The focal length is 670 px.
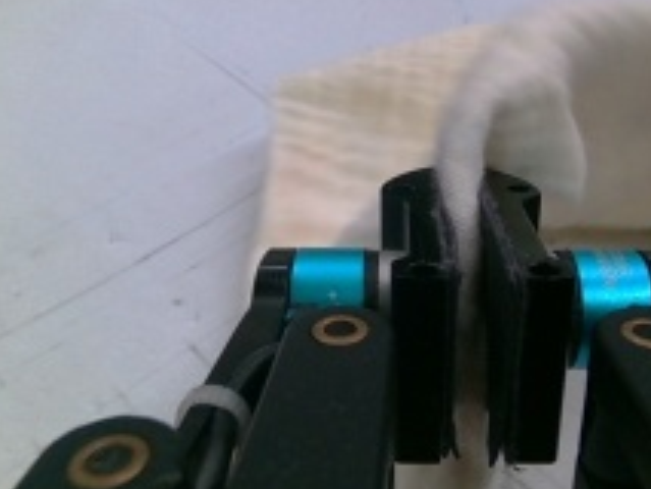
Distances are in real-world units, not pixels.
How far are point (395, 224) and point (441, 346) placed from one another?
25mm

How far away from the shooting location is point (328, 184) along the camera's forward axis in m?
0.200

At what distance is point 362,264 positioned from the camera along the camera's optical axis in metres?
0.083

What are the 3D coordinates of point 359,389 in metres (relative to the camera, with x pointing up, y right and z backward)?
(-0.013, 0.003, -0.062)

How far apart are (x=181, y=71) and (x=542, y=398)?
21.1 centimetres

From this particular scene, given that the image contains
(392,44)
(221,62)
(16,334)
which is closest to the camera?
(16,334)

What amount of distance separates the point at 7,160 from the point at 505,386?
185mm

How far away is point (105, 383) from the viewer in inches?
6.50

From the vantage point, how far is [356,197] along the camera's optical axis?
0.195m

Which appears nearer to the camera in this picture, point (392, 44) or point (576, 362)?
point (576, 362)

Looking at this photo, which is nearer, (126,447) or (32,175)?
(126,447)

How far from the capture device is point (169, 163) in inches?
8.61

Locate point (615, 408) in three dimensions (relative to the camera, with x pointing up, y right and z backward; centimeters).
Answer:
(-1.6, 2.9, -6.5)

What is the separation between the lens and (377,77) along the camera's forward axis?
0.218 meters

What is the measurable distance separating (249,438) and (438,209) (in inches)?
1.91

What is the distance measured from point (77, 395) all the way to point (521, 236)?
11.9 centimetres

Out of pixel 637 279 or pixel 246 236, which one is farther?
pixel 246 236

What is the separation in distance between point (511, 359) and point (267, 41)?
0.734ft

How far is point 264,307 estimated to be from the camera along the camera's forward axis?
3.25 inches

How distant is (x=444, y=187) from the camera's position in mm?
100

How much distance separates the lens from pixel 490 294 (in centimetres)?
8.7

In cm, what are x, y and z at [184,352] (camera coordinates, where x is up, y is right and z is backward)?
(-2.7, -3.4, -17.2)

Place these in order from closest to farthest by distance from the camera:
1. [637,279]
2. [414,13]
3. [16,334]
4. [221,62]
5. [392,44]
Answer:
[637,279], [16,334], [221,62], [392,44], [414,13]
